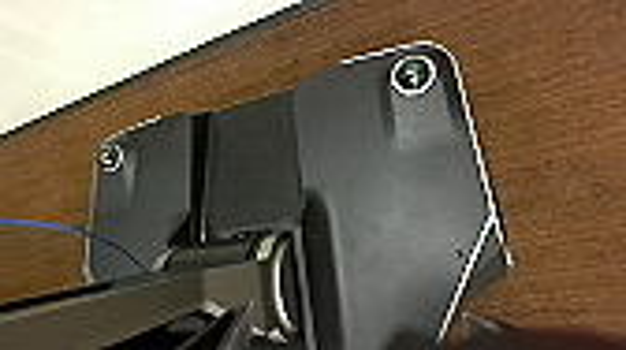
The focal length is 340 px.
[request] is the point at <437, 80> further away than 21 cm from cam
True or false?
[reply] true
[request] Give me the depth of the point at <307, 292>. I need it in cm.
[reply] approx. 39.5 cm
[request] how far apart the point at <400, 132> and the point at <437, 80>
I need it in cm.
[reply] approx. 8.1 cm
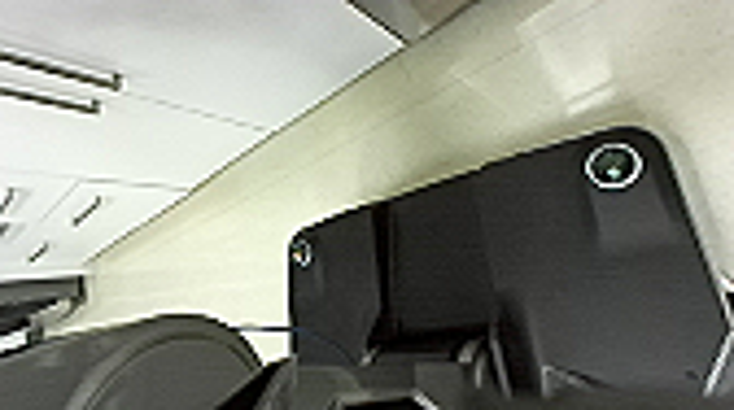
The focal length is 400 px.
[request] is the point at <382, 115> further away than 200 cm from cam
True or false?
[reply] false
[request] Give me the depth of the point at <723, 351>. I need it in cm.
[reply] approx. 37.8 cm
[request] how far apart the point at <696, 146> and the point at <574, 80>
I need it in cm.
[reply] approx. 22.8 cm
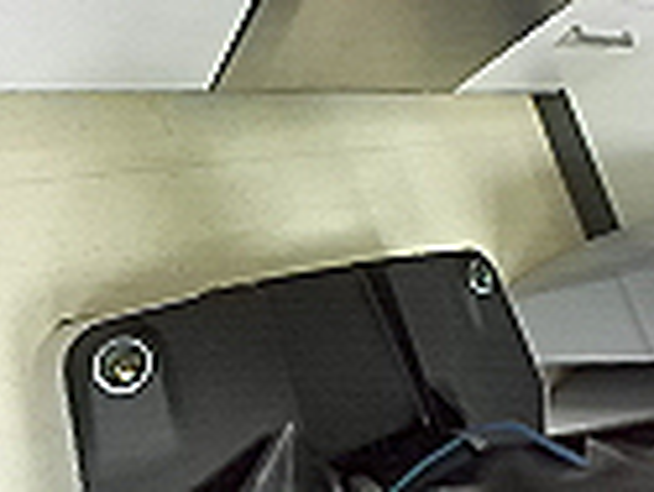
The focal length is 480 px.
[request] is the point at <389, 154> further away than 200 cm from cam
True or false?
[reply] false
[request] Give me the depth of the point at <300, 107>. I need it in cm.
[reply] approx. 104.8 cm
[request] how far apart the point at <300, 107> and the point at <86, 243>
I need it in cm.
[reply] approx. 51.6 cm
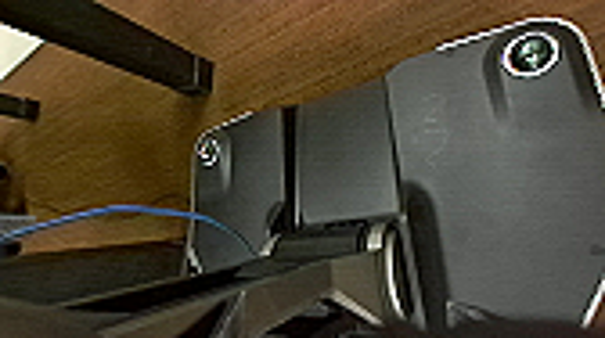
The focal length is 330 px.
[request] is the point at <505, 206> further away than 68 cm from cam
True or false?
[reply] false
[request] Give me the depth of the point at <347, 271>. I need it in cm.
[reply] approx. 31.3 cm
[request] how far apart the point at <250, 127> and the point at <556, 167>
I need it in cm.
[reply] approx. 46.5 cm
